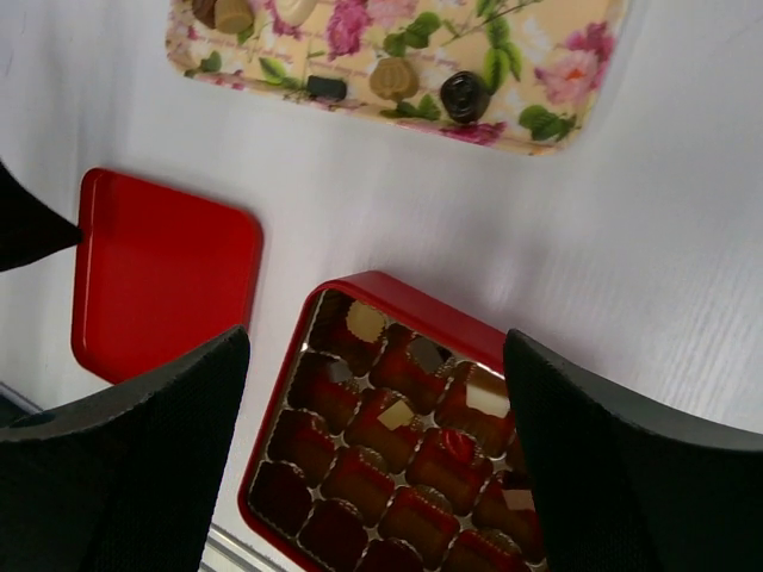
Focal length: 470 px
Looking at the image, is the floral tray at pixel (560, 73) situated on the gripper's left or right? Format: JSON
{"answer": "right"}

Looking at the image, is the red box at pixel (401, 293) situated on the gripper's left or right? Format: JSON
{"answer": "right"}

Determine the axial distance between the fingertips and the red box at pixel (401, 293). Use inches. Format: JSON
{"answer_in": 3.7}

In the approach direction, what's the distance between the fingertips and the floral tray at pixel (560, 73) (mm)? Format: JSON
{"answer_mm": 167}

